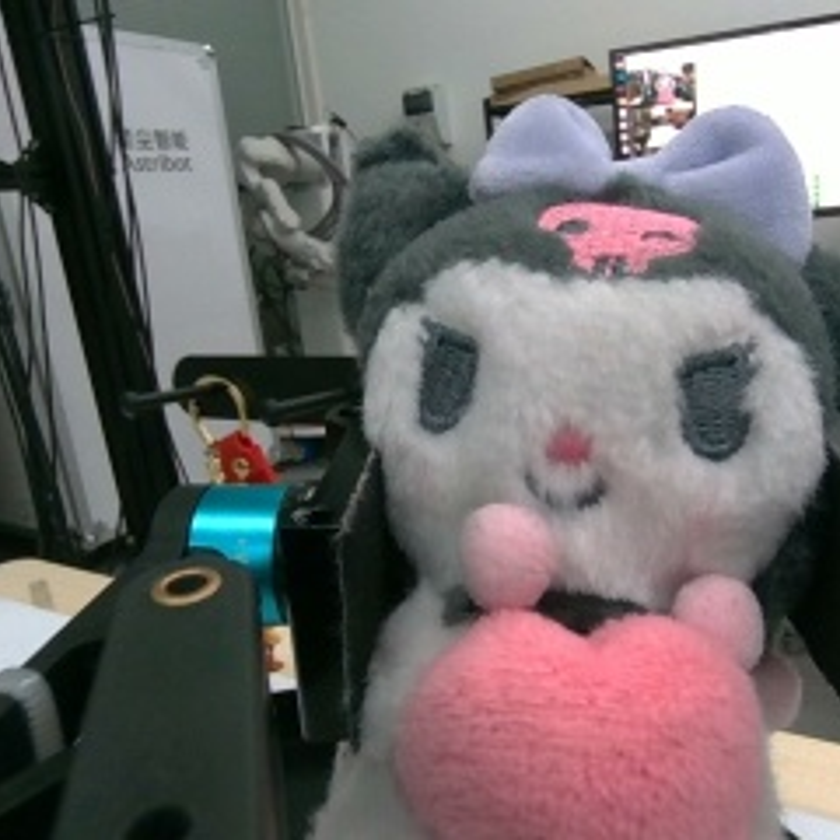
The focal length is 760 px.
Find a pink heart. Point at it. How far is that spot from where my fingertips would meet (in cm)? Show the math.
Where the fingertips would meet: pixel (564, 463), depth ≈ 11.2 cm
Pink heart: pixel (582, 736), depth ≈ 5.1 cm
Forward = object depth - fingertip depth = 5.1 - 11.2 = -6.1 cm
Right of the fingertips ≈ -0.4 cm
Down from the fingertips ≈ 1.5 cm
Straight-line distance = √(forward² + right² + down²) = √((-6.1)² + (-0.4)² + 1.5²) = 6.3 cm
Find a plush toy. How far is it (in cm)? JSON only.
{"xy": [621, 341], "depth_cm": 6.5}
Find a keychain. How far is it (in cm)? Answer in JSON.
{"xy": [239, 463], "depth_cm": 28.6}
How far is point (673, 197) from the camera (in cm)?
8.1
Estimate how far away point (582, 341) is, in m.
0.065
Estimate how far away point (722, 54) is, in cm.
144.5
